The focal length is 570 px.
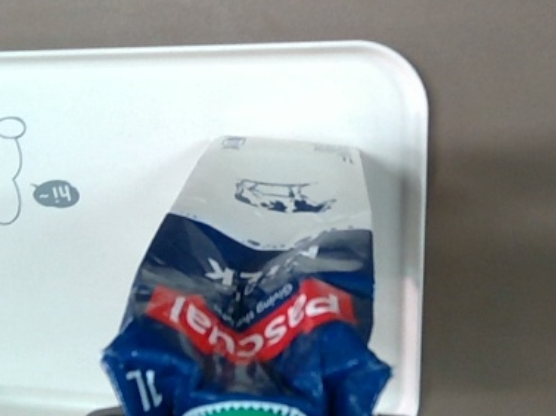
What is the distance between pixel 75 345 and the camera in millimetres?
352

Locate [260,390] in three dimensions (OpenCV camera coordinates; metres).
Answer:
(-0.003, 0.034, 0.110)

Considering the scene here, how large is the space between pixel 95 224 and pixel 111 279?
0.110 ft

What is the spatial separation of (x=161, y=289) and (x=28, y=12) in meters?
0.24

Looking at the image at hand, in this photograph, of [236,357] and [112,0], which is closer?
[236,357]

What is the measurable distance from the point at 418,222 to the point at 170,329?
0.19 metres

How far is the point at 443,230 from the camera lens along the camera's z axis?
292mm

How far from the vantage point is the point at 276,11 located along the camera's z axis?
281mm

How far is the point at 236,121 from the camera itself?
0.29m

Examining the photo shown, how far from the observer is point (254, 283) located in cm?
14.0

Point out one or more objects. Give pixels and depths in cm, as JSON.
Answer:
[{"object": "tray", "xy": [39, 266], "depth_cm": 34.3}, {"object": "carton", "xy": [257, 295], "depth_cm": 13.5}]

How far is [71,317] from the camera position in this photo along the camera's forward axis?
1.139 feet

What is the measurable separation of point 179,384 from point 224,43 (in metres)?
0.21

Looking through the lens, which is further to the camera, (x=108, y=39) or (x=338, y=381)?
(x=108, y=39)

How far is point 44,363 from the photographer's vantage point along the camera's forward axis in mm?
360

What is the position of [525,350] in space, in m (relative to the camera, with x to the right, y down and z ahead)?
(0.130, 0.074, 0.299)

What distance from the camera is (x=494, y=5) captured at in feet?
0.86

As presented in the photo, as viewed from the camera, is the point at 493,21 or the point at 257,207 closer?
the point at 257,207
